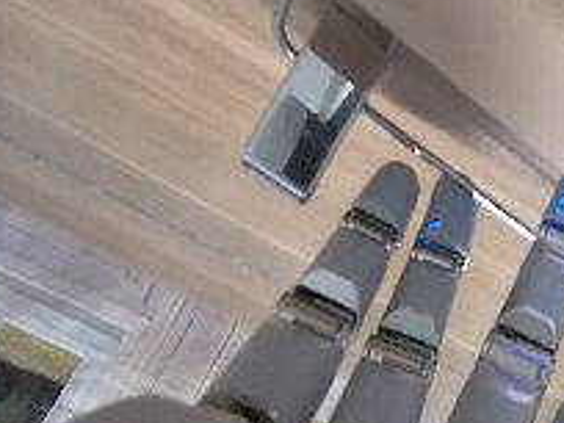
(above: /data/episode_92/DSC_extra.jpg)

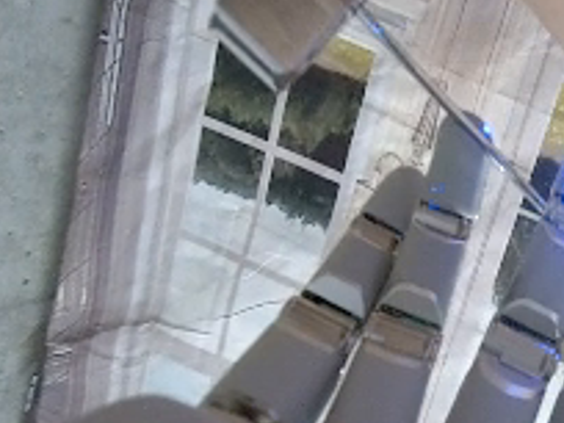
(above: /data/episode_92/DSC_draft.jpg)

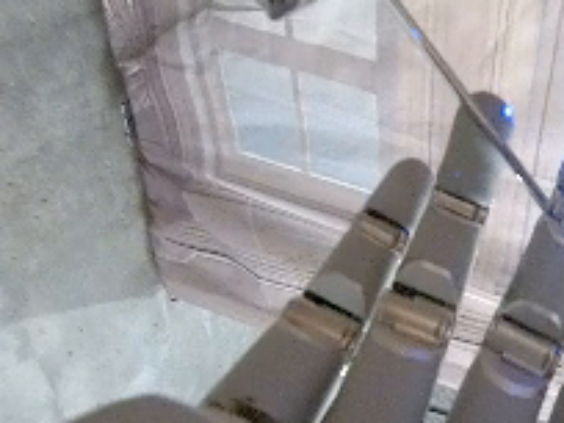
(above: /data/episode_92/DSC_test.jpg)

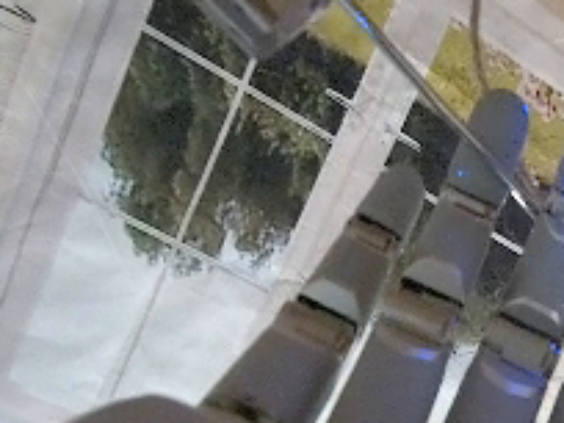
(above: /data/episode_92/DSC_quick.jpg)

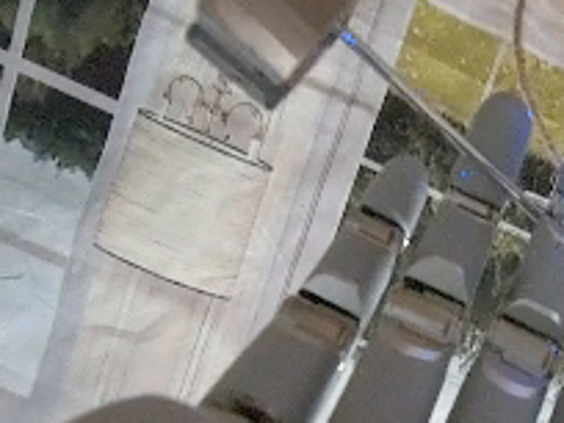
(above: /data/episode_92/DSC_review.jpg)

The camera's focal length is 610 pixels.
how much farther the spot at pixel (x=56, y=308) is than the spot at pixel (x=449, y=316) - 47.5 cm
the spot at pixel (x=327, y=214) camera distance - 53.2 cm
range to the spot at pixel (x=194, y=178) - 56.4 cm
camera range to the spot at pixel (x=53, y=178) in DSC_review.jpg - 60.4 cm
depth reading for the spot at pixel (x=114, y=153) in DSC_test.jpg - 90.3 cm
